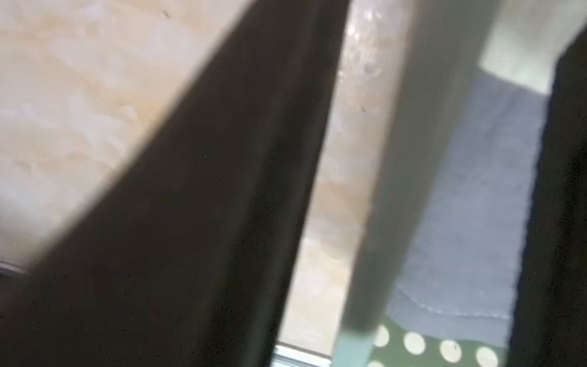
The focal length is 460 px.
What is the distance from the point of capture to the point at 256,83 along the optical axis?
0.06 m

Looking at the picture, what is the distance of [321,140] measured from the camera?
73mm

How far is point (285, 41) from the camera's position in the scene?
0.07 metres

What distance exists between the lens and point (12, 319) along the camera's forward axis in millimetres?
45

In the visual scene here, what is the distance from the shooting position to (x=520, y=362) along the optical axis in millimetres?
75

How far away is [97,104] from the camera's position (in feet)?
0.63

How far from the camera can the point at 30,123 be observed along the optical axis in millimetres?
206

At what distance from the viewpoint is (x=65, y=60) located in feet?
0.60

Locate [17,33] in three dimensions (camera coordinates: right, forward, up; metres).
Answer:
(-0.107, 0.180, 0.054)

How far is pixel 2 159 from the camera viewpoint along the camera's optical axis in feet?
0.73
